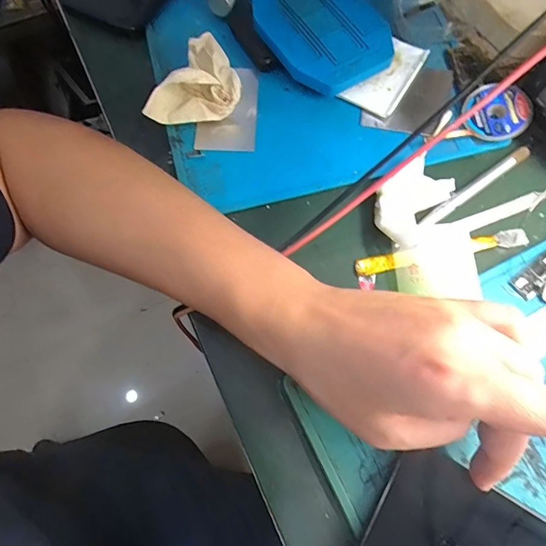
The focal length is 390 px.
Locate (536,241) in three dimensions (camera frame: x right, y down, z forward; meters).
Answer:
(0.181, -0.021, 0.264)

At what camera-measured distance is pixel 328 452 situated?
0.217 meters

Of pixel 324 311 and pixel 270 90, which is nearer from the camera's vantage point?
pixel 324 311

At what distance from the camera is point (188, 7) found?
0.322 metres

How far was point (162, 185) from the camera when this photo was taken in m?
0.237

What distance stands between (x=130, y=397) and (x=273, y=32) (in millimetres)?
944

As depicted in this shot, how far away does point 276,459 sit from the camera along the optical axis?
22.2cm

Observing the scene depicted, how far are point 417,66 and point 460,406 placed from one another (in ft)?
0.876

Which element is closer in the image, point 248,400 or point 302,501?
point 302,501

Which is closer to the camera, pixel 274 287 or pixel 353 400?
pixel 353 400

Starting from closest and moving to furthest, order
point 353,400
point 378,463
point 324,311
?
point 353,400, point 324,311, point 378,463

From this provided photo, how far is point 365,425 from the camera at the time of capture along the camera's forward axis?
0.177 m

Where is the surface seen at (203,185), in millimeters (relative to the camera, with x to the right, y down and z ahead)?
(-50, -64, 281)

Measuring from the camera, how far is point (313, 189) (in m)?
0.277

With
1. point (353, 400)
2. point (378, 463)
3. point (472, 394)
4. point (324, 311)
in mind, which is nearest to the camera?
point (472, 394)

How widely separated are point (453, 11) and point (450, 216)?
0.650 ft

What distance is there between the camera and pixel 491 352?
0.160 m

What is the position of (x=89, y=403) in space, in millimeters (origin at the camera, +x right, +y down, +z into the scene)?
(-472, 334, 990)

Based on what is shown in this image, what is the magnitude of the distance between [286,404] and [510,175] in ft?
0.752

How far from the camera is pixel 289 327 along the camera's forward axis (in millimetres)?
195

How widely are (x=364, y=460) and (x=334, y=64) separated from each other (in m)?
0.274

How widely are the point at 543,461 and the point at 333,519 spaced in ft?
0.400

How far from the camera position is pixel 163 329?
3.399 feet
